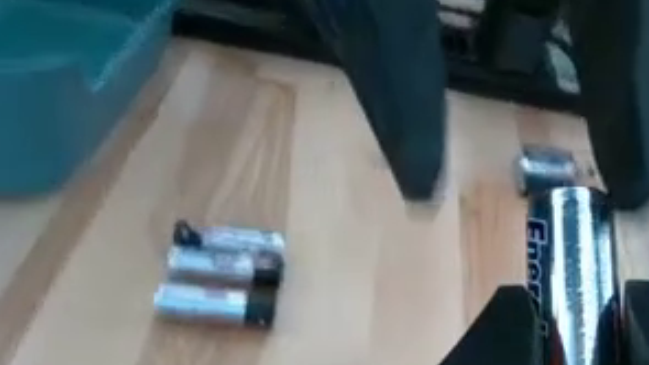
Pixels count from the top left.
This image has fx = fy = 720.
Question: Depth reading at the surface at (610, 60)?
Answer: The camera is 12.0cm from the surface at (610, 60).

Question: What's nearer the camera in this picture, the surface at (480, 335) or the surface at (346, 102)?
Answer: The surface at (480, 335), by the look of it.

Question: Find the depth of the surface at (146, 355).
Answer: 30.5cm or so.

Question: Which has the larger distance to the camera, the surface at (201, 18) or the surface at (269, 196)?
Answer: the surface at (201, 18)

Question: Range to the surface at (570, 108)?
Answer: Estimated at 50.4cm.

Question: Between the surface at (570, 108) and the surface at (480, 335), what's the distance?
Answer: I get 45.6cm.

